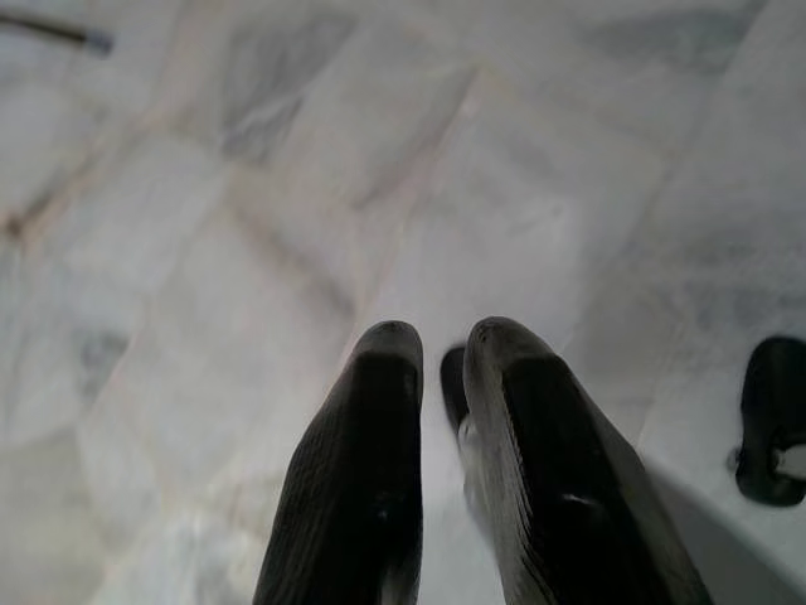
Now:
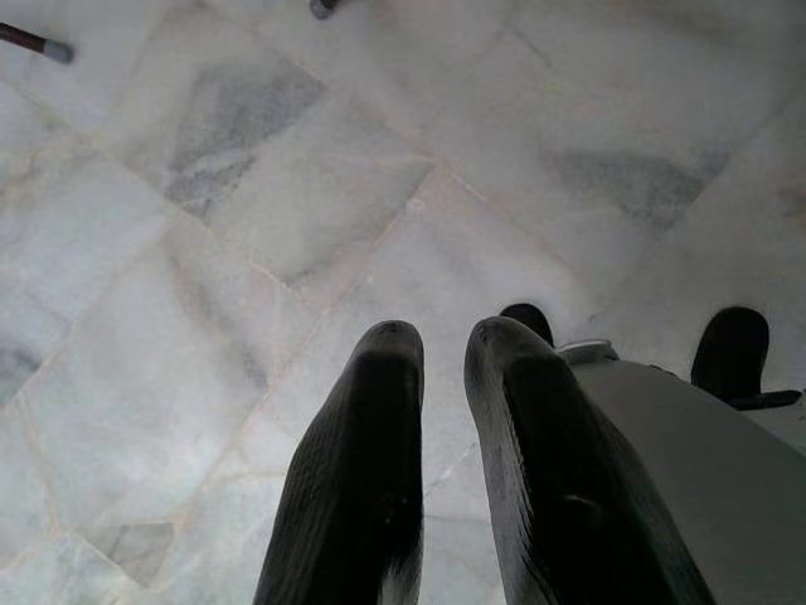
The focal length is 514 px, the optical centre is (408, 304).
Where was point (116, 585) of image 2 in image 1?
[240, 548]
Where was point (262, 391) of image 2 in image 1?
[352, 319]
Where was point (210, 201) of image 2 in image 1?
[267, 149]
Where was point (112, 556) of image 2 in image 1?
[232, 519]
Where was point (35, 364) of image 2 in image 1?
[123, 344]
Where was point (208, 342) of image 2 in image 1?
[289, 284]
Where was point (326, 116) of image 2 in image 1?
[365, 44]
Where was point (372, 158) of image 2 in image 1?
[417, 73]
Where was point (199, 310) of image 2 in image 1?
[275, 255]
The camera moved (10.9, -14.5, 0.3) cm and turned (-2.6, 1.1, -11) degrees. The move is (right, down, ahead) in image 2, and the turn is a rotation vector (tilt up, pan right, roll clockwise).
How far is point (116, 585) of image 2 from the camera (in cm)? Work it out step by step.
Same point in image 1: (240, 548)
Lens distortion: small
Without the rotation = (240, 548) rotated by (2.6, -1.1, 11) degrees = (191, 485)
Disparity in y = 485 - 585 = -100 px
Pixels from centre = 485 - 304 = 181 px
Depth = (focal length * move down - pixels from centre * move ahead) / disparity = (514 * (-14.5) - 181 * 0.3) / (-100) = (-7453 - 54.3) / (-100) = -7507.3 / (-100) = 75.1 cm
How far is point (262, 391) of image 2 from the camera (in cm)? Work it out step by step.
Same point in image 1: (352, 319)
Lens distortion: small
Without the rotation = (352, 319) rotated by (2.6, -1.1, 11) degrees = (342, 284)
Disparity in y = 284 - 391 = -107 px
Pixels from centre = 284 - 304 = -20 px
Depth = (focal length * move down - pixels from centre * move ahead) / disparity = (514 * (-14.5) - (-20) * 0.3) / (-107) = (-7453 - (-6)) / (-107) = -7447 / (-107) = 69.6 cm
